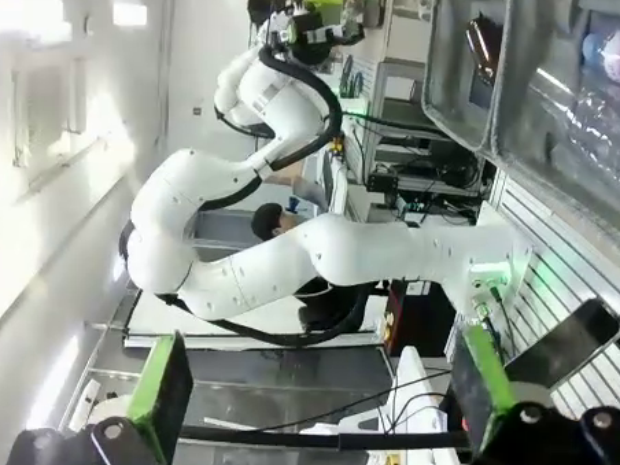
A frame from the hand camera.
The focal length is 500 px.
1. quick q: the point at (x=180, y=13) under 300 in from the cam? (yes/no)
Yes.
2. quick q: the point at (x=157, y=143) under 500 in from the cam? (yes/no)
Yes.
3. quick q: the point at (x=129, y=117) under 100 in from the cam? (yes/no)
No.
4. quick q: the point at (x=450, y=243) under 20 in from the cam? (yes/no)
No.
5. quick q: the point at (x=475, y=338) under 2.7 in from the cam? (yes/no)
No.
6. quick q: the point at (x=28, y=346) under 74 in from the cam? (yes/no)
No.
